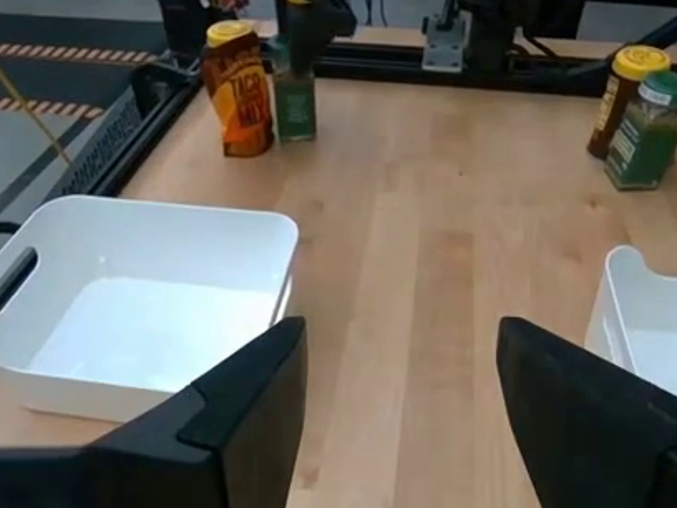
What depth does the camera see pixel <639, 341> at?
Options: 15 inches | 34 inches | 7 inches
Answer:
15 inches
What's the depth of pixel <317, 395> in this frame?
Options: 62 inches | 30 inches | 15 inches
Answer:
15 inches
Who's farther from the camera here, pixel <674, 10> or pixel <427, 57>?
Options: pixel <674, 10> | pixel <427, 57>
Answer:
pixel <674, 10>
Distance from pixel <97, 374> to pixel <287, 198>?
Options: 44 inches | 20 inches | 9 inches
Answer:
9 inches
Compute the norm of the vector from pixel <639, 341> to pixel <427, 57>.
Options: 82 inches | 39 inches | 18 inches
Answer:
18 inches
How far off is pixel <287, 198> from whoever took this picture?
Options: 30 inches | 44 inches | 21 inches
Answer:
21 inches
From the camera, how far is pixel <97, 374>?
Options: 5 inches | 7 inches | 10 inches | 15 inches
Answer:
15 inches
How much distance lies between pixel <178, 151> and pixel <317, 395>, point to point?
Options: 4 inches | 14 inches | 24 inches | 8 inches
Answer:
14 inches
